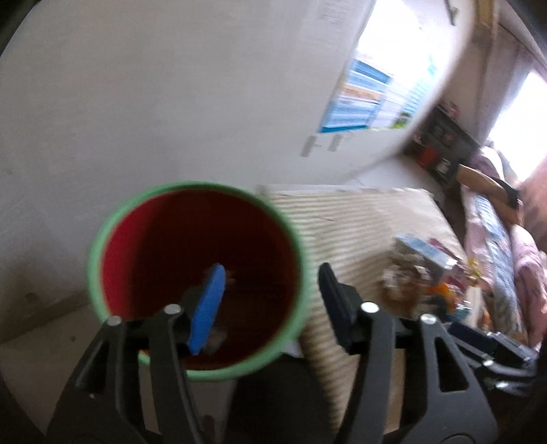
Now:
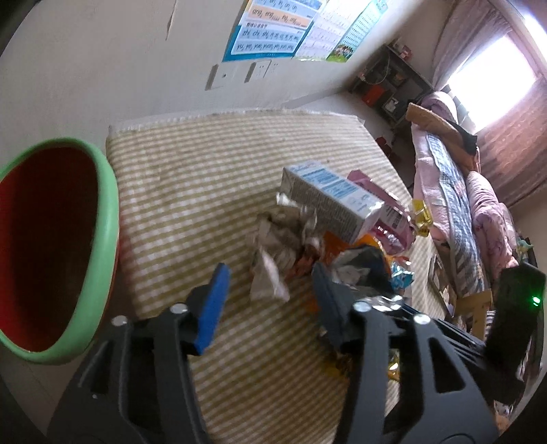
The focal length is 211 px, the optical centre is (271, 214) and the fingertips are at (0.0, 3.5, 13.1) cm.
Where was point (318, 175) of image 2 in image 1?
[414, 242]
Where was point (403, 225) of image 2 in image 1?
[463, 277]
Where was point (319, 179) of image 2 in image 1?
[416, 245]
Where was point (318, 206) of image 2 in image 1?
[418, 263]
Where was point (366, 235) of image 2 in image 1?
[442, 282]
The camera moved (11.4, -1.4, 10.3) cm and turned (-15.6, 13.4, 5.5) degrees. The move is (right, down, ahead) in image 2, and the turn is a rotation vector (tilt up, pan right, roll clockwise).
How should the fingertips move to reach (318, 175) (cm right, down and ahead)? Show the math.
Match in image 1: (414, 242)
Lens distortion: too large to triangulate
Depth by eye: about 22.8 cm
Right of the camera: about 5.1 cm
Down from the camera: about -4.4 cm
Offset = (right, down, depth) - fingertips = (5.1, -4.4, 22.8) - (0.0, 3.5, 13.1) = (5.1, -7.9, 9.7) cm
Between the fingers? no
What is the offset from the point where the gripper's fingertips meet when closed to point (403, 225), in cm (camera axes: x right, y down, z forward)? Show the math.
Match in image 1: (463, 277)
Lens distortion: too large to triangulate
Depth by eye: about 25.2 cm
Right of the camera: about 18.4 cm
Down from the camera: about 1.4 cm
Offset = (right, down, depth) - fingertips = (18.4, 1.4, 25.2) - (0.0, 3.5, 13.1) = (18.4, -2.1, 12.1) cm
Between the fingers? no
